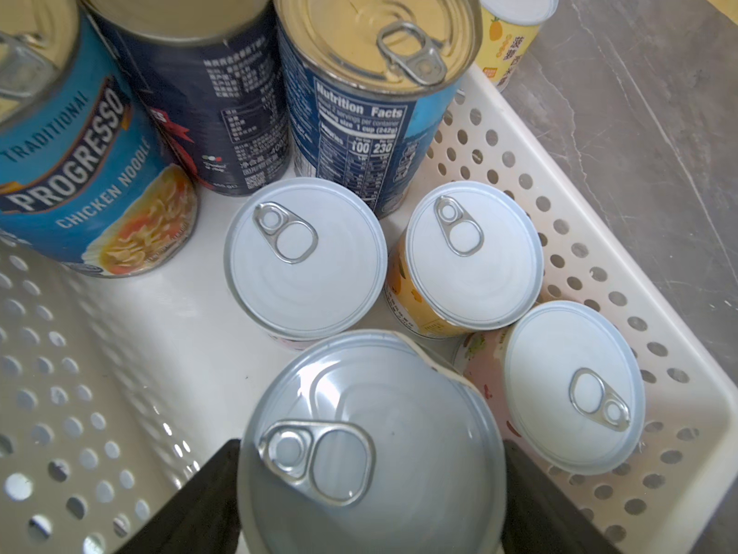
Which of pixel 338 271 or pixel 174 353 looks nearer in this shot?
pixel 338 271

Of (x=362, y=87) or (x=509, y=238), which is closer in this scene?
(x=362, y=87)

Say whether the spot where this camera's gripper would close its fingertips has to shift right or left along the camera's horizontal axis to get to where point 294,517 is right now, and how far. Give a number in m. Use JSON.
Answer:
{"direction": "left", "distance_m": 0.019}

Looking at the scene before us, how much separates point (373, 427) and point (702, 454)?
15.8 centimetres

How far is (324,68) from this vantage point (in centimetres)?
11.6

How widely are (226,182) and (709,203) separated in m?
0.42

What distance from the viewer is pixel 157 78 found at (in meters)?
0.12

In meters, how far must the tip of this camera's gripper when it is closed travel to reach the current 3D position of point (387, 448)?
0.01

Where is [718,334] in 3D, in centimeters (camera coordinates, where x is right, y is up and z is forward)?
(28.7, -4.4, 25.8)

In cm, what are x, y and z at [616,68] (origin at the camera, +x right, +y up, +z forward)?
(25.1, 19.8, 32.0)

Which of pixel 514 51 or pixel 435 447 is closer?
pixel 435 447

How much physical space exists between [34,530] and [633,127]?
46.9 centimetres

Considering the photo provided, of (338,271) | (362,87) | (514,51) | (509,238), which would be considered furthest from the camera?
(514,51)

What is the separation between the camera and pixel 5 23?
95 mm

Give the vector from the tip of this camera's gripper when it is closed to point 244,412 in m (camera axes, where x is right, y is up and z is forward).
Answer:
(-0.071, -0.021, 0.081)

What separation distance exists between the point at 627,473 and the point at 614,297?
79mm

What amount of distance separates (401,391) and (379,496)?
0.083ft

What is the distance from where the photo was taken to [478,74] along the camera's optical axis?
0.544 feet

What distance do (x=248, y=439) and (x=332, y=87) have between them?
116 millimetres

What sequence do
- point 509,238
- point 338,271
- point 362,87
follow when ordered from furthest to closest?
1. point 509,238
2. point 338,271
3. point 362,87

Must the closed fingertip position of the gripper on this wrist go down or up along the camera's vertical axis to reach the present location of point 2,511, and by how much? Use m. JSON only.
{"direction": "down", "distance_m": 0.019}

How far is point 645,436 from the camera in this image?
159 mm

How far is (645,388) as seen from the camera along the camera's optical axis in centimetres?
16.9

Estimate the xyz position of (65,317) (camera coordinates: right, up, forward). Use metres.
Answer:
(-0.159, -0.020, 0.160)

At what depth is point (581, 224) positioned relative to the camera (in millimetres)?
159

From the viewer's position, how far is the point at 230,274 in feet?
0.45

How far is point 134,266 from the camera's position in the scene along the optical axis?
0.562 feet
